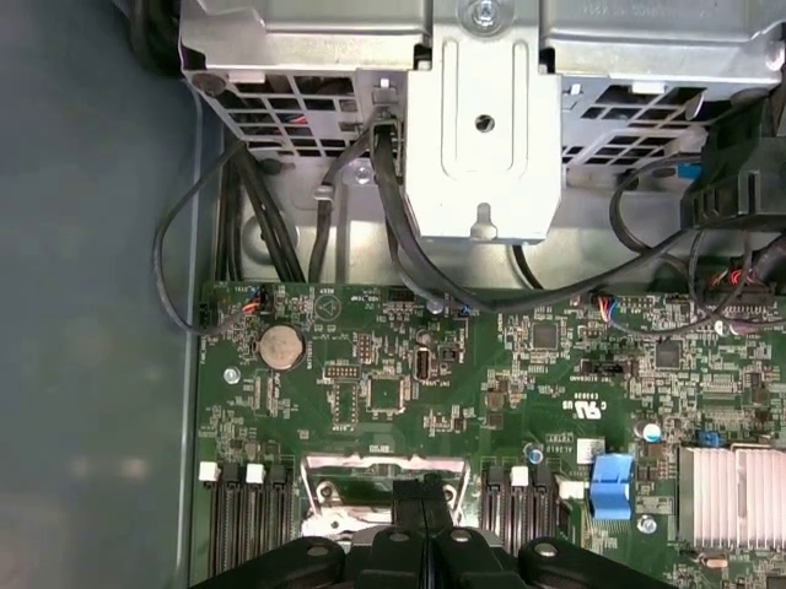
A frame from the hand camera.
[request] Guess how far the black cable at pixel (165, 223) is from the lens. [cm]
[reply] About 19.3 centimetres.
